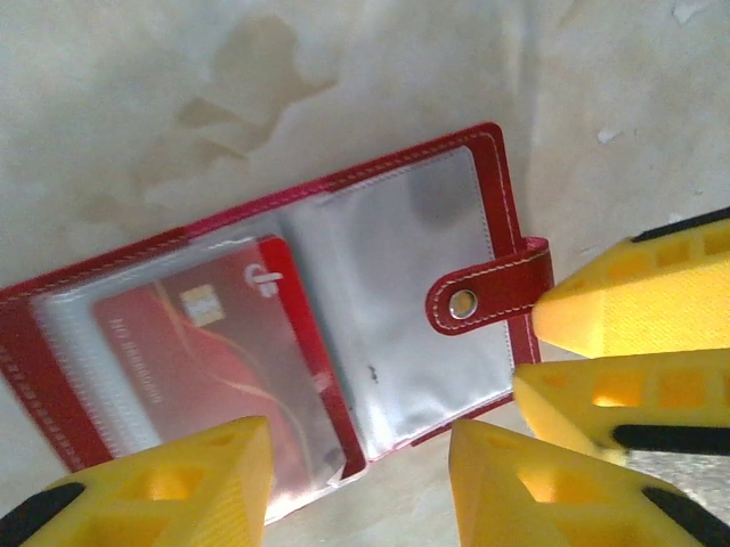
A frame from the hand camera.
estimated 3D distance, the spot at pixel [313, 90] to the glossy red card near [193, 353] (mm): 83
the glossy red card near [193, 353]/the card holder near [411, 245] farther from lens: card holder
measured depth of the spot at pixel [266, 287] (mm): 128
